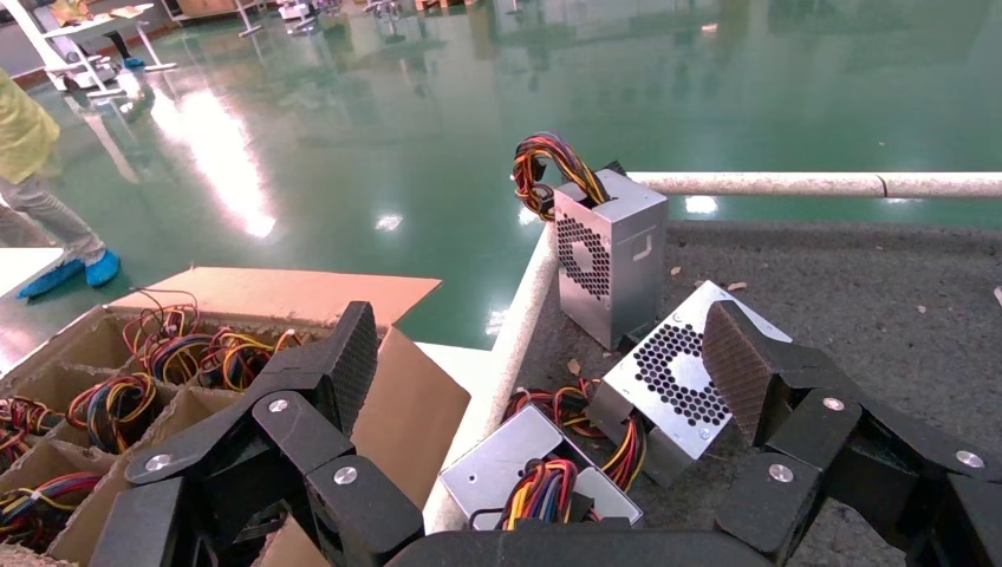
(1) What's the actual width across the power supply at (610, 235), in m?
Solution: ~0.103m.
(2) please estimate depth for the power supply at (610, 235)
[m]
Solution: ~0.453m.
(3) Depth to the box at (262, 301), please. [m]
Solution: ~0.586m.
